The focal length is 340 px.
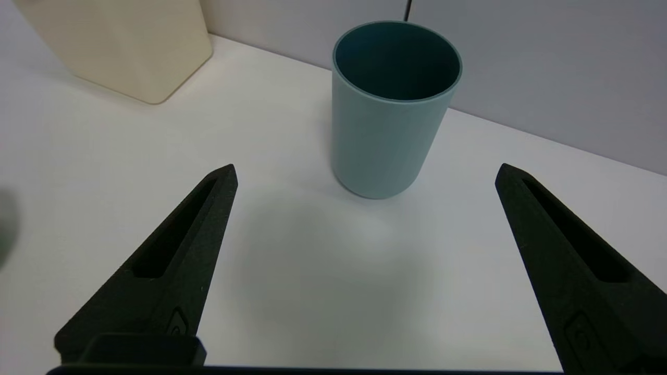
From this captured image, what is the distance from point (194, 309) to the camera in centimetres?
8.2

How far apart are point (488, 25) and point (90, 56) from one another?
1.041 feet

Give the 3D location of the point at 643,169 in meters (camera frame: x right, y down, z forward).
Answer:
(0.269, -0.018, 0.293)

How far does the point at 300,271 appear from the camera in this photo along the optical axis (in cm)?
23.3

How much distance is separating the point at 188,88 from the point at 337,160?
0.597ft

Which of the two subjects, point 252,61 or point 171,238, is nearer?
point 171,238

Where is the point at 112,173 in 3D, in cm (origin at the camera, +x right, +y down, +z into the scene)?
(-17.9, -1.3, 26.9)

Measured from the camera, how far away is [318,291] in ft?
0.74

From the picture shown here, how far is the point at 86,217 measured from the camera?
247 mm

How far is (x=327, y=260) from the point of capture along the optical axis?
23.8cm

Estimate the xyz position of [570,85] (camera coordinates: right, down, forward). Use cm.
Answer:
(18.0, -8.0, 25.7)

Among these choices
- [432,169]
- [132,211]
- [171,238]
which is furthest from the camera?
[432,169]

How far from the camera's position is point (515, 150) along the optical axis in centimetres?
30.2

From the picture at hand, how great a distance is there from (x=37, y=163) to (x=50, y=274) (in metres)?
0.10

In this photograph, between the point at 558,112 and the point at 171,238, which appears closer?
the point at 171,238

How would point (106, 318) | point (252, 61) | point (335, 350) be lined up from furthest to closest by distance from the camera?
point (252, 61), point (335, 350), point (106, 318)

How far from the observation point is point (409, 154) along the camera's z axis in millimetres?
216

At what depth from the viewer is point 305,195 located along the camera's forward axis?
10.53 inches

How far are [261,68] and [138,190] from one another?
6.61 inches

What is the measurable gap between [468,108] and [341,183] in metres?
0.14

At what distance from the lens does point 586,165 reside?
0.30 metres

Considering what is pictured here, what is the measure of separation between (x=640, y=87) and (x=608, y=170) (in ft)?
0.27
